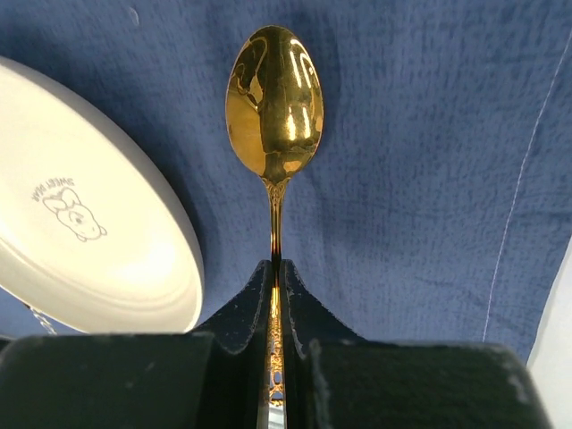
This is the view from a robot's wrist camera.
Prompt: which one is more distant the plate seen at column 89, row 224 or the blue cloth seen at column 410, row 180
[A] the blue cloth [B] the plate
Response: [B]

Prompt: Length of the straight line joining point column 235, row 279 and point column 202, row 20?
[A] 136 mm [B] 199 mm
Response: [A]

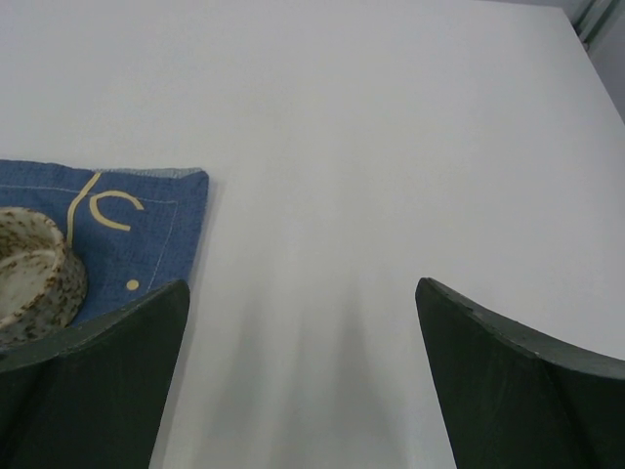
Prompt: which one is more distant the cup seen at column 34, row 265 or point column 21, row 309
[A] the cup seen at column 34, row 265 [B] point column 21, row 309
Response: [A]

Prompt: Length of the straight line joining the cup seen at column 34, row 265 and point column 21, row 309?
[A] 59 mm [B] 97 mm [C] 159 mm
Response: [A]

